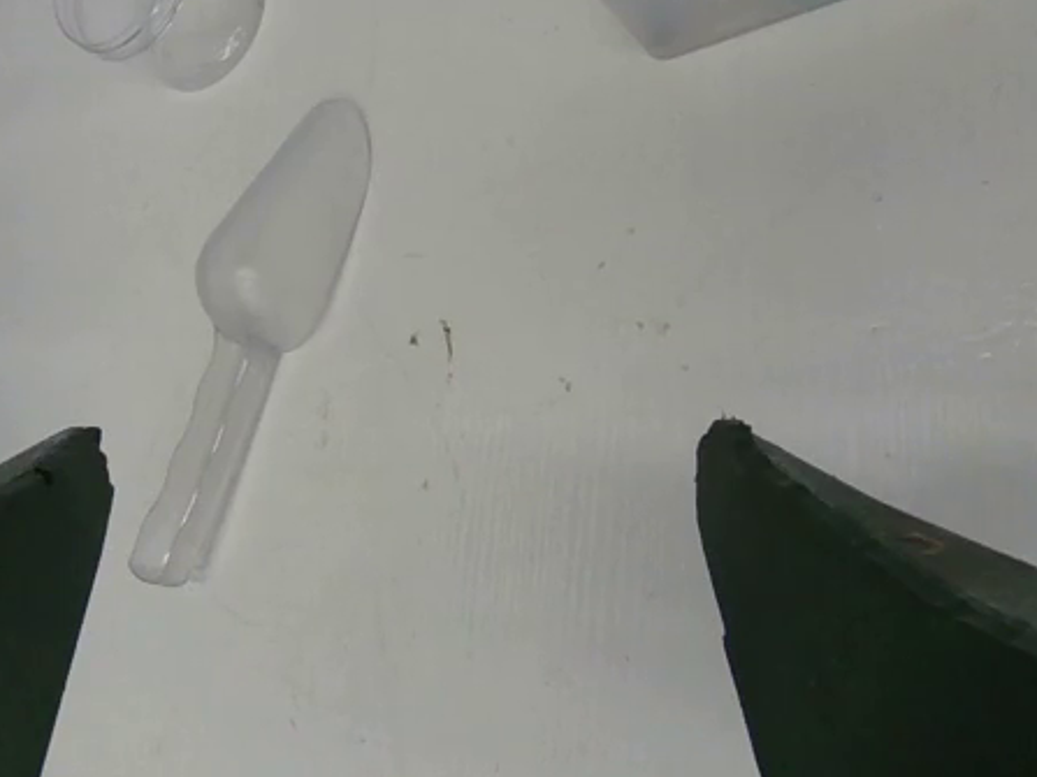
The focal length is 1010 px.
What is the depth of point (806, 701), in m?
0.107
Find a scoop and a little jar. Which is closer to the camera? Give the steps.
Scoop: pixel (272, 256), depth ≈ 44.2 cm
Little jar: pixel (191, 19), depth ≈ 52.9 cm
Depths: 44.2 < 52.9
Answer: scoop
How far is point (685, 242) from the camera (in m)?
0.363
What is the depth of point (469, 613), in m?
0.385
